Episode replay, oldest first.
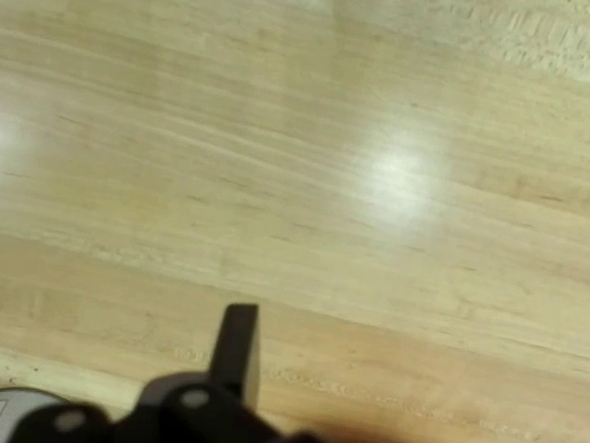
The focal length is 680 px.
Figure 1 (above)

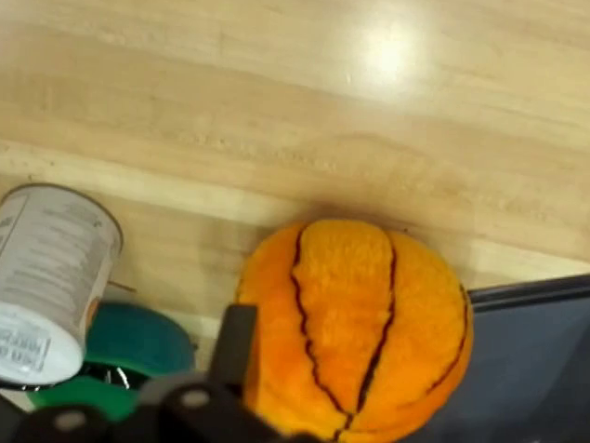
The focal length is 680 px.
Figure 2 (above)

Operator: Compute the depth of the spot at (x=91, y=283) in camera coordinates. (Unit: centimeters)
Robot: 38.7 cm
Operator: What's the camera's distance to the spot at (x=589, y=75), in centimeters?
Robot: 30.9 cm
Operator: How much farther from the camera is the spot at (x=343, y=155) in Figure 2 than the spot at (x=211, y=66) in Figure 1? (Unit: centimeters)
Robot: 12.5 cm
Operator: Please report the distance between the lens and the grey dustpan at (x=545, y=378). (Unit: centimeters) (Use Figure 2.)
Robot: 47.7 cm
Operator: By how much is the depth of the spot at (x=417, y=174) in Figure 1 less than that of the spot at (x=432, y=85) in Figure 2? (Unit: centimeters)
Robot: 7.1 cm
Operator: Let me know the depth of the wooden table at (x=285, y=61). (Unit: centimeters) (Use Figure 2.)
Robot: 32.6 cm
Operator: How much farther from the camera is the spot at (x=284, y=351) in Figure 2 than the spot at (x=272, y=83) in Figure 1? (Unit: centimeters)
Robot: 10.4 cm
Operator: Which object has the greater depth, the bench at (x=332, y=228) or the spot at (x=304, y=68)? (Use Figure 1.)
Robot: the bench at (x=332, y=228)
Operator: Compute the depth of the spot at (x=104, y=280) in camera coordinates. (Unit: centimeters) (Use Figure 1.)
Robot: 31.0 cm
